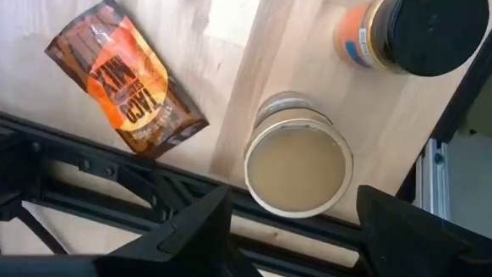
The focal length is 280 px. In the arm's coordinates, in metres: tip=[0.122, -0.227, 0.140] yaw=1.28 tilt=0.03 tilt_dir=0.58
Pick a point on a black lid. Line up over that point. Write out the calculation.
Black lid: pixel (438, 24)
Where the gripper would land: (284, 161)
Error right in the image ≈ 0.066 m
Error up in the image ≈ 0.066 m
Image right, in the arm's axes = (cos(yaw), sin(yaw)) = (cos(1.28), sin(1.28)) = (0.287, 0.958)
Image up, in the arm's axes = (-sin(yaw), cos(yaw)) = (-0.958, 0.287)
Move = error right * image right + error up * image up = 0.066 * (0.287, 0.958) + 0.066 * (-0.958, 0.287) = (-0.044, 0.082) m
Target = tip + move = (0.122, -0.227) + (-0.044, 0.082) = (0.078, -0.145) m
Length of the move = sqrt((-0.044)^2 + 0.082^2) = 0.093 m
Lined up before moving (within 0.02 m)? 0.093 >= 0.02, so no
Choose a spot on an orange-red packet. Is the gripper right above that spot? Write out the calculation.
Orange-red packet: pixel (100, 51)
Where the gripper would land: (284, 161)
Error right in the image ≈ -0.142 m
Error up in the image ≈ 0.055 m
Image right, in the arm's axes = (cos(yaw), sin(yaw)) = (cos(1.28), sin(1.28)) = (0.287, 0.958)
Image up, in the arm's axes = (-sin(yaw), cos(yaw)) = (-0.958, 0.287)
Move = error right * image right + error up * image up = -0.142 * (0.287, 0.958) + 0.055 * (-0.958, 0.287) = (-0.093, -0.120) m
Target = tip + move = (0.122, -0.227) + (-0.093, -0.120) = (0.029, -0.347) m
Length of the move = sqrt((-0.093)^2 + (-0.120)^2) = 0.152 m
Lined up (within 0.02 m)? 0.152 >= 0.02, so no
